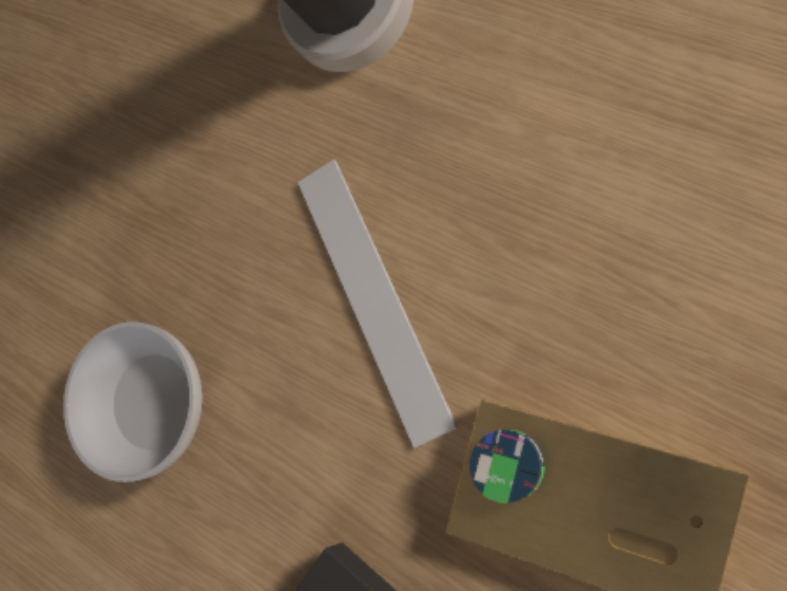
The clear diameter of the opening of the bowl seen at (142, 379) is 10 cm.
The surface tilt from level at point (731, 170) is 0°.
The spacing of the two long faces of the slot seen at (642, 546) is 1 cm.
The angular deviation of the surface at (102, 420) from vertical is 53°.
